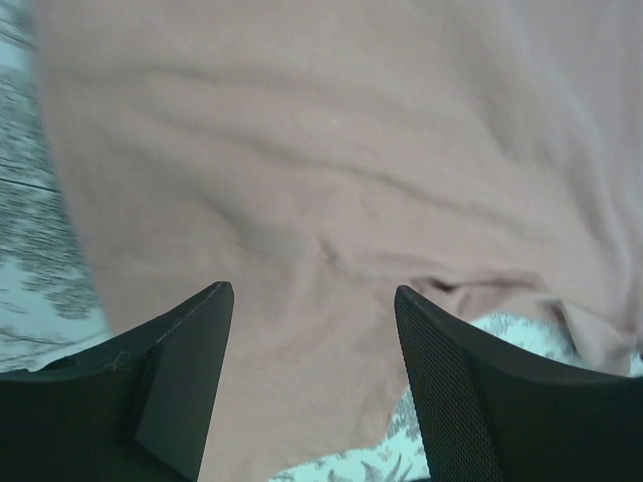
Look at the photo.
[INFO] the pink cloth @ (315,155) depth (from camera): 7.5 in.
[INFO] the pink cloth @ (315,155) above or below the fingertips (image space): Above.
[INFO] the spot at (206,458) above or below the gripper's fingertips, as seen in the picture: Below.
